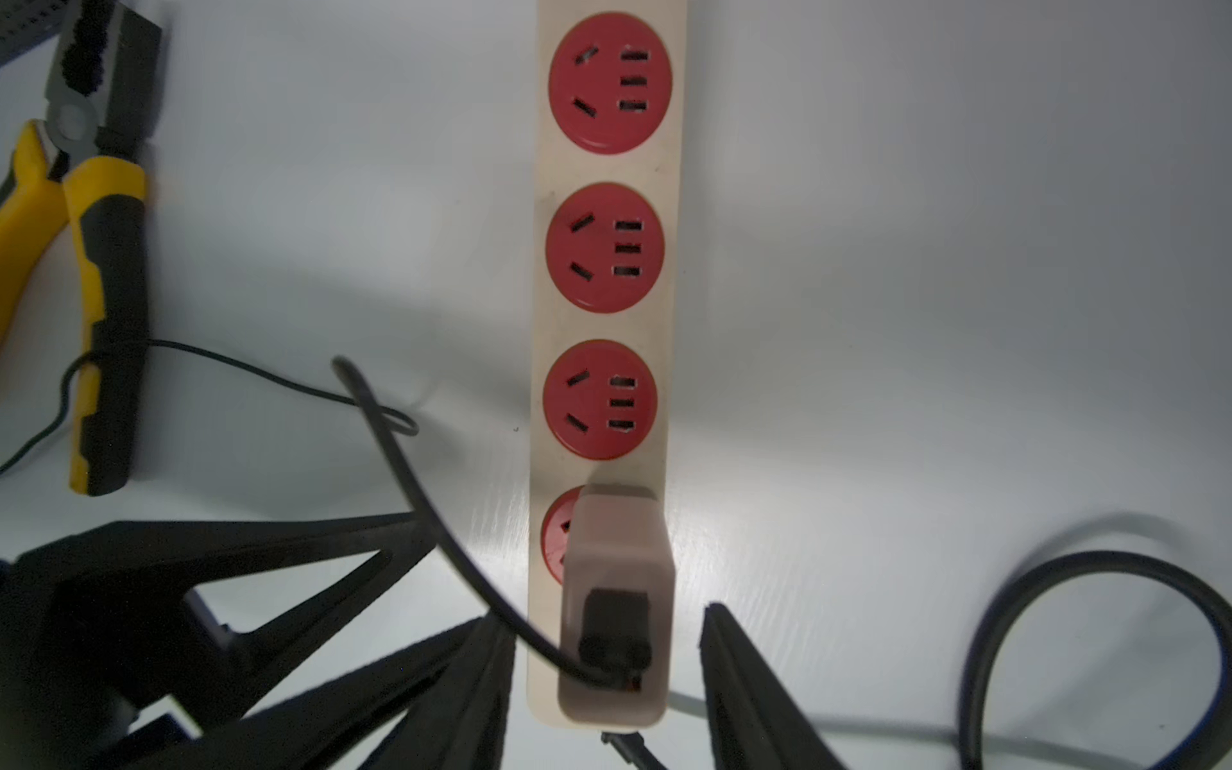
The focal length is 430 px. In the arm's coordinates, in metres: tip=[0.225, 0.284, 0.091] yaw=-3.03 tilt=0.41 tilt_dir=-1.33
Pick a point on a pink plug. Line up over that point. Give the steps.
Pink plug: at (616, 546)
Where the gripper would land: (608, 625)
Offset right in the image ≈ 0.002 m
Offset up in the image ≈ 0.015 m
Image right, in the arm's axes = (cos(yaw), sin(yaw)) = (cos(-3.03), sin(-3.03)) = (-0.994, -0.111)
Image up, in the arm's axes = (-sin(yaw), cos(yaw)) = (0.111, -0.994)
Move = offset right × image right + offset up × image up = 0.002 × (-0.994, -0.111) + 0.015 × (0.111, -0.994) = (0.000, -0.015) m
Target = tip + move = (0.225, 0.284) + (0.000, -0.015) = (0.225, 0.269) m
Length of the move = √(0.000² + (-0.015)²) = 0.015 m
Lined up before the move (within 0.02 m)? 0.015 < 0.02, so yes
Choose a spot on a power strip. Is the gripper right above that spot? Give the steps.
Power strip: at (603, 326)
Where the gripper would land: (608, 625)
Offset right in the image ≈ -0.005 m
Offset up in the image ≈ 0.064 m
Image right, in the arm's axes = (cos(yaw), sin(yaw)) = (cos(-3.03), sin(-3.03)) = (-0.994, -0.111)
Image up, in the arm's axes = (-sin(yaw), cos(yaw)) = (0.111, -0.994)
Move = offset right × image right + offset up × image up = -0.005 × (-0.994, -0.111) + 0.064 × (0.111, -0.994) = (0.012, -0.063) m
Target = tip + move = (0.225, 0.284) + (0.012, -0.063) = (0.237, 0.221) m
Length of the move = √(0.012² + (-0.063)²) = 0.064 m
Lined up (within 0.02 m)? 0.064 ≥ 0.02, so no
